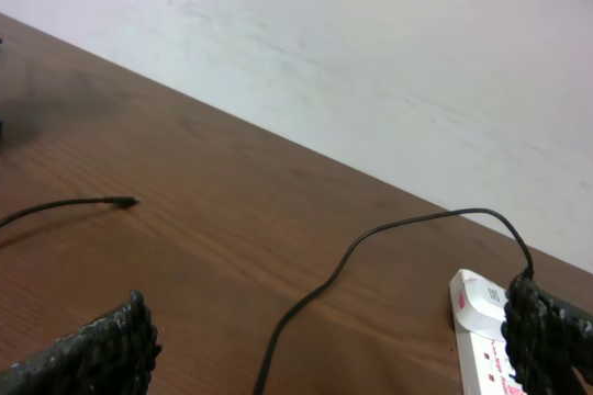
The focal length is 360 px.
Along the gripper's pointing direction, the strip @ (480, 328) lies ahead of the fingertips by 17.6 cm.
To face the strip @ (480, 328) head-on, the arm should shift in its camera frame down.
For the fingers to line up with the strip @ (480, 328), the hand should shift 14.6 cm to the right.
